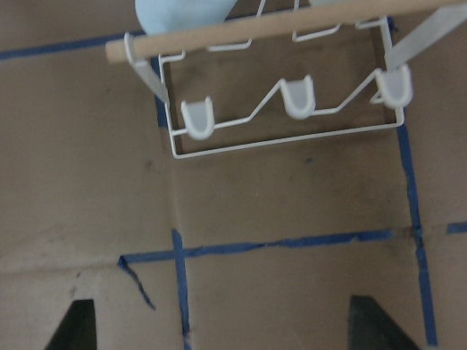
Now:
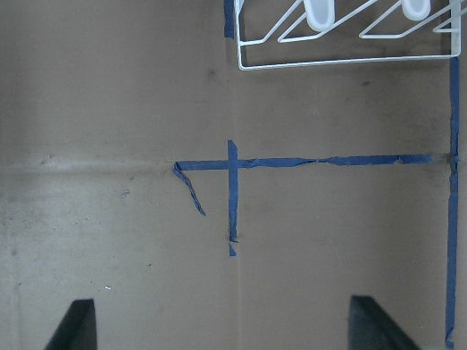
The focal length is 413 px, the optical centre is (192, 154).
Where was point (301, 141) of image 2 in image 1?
[247, 225]
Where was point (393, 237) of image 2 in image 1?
hidden
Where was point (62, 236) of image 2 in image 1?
[14, 338]
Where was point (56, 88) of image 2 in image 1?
[1, 190]
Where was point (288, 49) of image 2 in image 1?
[223, 133]
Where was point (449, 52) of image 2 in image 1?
[395, 120]
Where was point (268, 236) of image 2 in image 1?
[222, 328]
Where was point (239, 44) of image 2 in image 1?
[171, 134]
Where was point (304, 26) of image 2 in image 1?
[238, 108]
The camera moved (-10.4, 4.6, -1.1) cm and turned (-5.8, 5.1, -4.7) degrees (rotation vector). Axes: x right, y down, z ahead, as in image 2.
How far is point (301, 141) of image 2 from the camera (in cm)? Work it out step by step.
Match in image 1: (247, 225)
Lens distortion: small
Without the rotation = (247, 225) rotated by (5.8, -5.1, 4.7) degrees = (205, 185)
Parallax in x = 205 - 301 = -96 px
Pixels from centre = 205 - 192 = 13 px
Depth = (focal length * move right - pixels from centre * move ahead) / parallax = (413 * (-10.4) - 13 * (-1.1)) / (-96) = (-4295.2 - (-14.3)) / (-96) = -4280.9 / (-96) = 44.6 cm
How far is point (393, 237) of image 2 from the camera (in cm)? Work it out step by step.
Match in image 1: hidden, so can't triangulate
Depth ~ 45.4 cm
